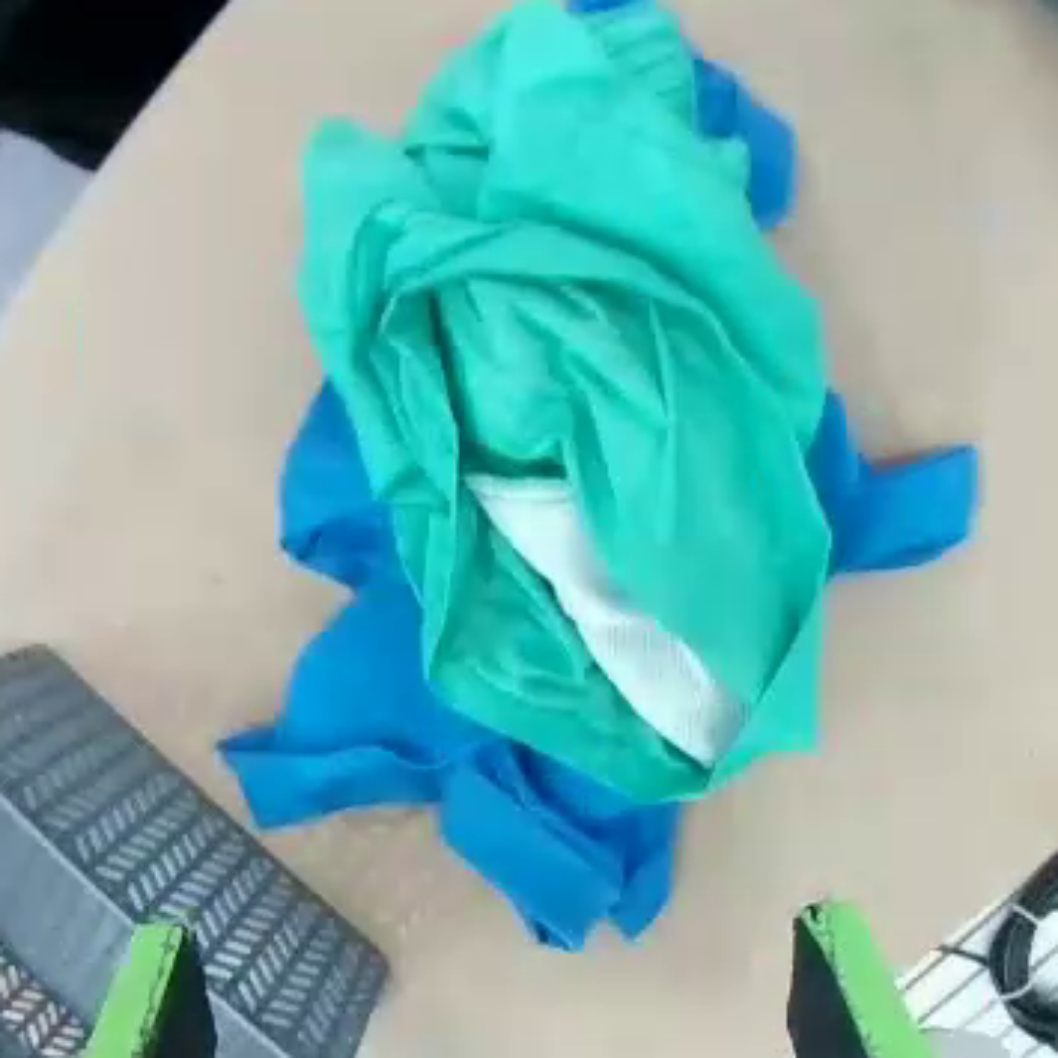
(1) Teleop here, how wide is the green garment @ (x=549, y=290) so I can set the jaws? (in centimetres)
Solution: 17.5 centimetres
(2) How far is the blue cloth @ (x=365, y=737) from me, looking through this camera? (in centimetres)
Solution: 48.9 centimetres
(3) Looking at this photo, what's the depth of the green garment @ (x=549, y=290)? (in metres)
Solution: 0.337 metres
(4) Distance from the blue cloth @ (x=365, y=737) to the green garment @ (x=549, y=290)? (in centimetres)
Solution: 23.6 centimetres
